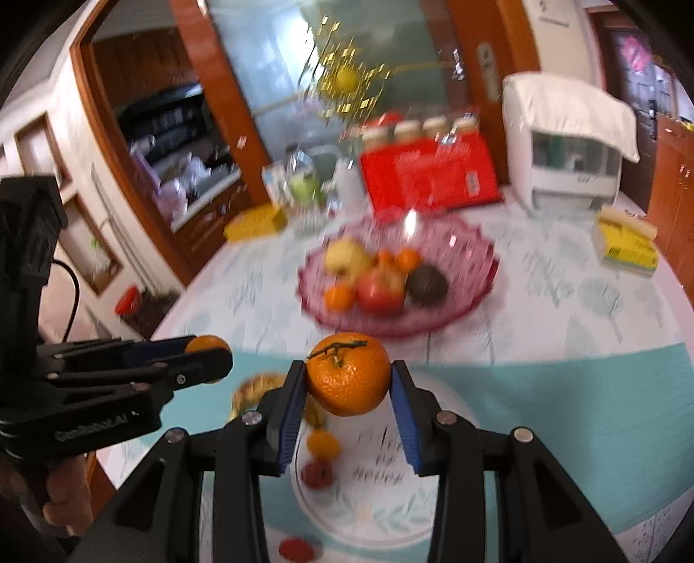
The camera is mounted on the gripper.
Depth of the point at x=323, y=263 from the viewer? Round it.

approx. 16 in

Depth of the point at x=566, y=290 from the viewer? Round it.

approx. 12 in

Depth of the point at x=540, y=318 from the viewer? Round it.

approx. 11 in

